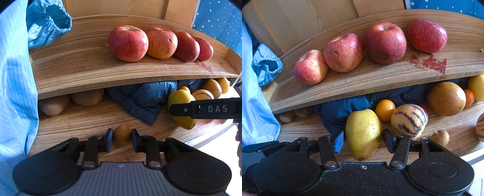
Measured from the camera, the closer of point 163,105 and the small brown fruit at 121,133 is the small brown fruit at 121,133.
Point 111,17 sits 6.2 inches from the camera.
Point 73,55 is at a depth of 6.9 inches.
The Euclidean distance from the small brown fruit at 121,133 to the dark blue cloth at 142,96 measures 2.7 inches.
The z-distance from the camera to point 42,123 is 6.4 inches.
The distance between the camera and the dark blue cloth at 142,96 comes out to 7.0 inches.
Straight-line distance, point 145,47 to point 47,131: 8.2 inches.
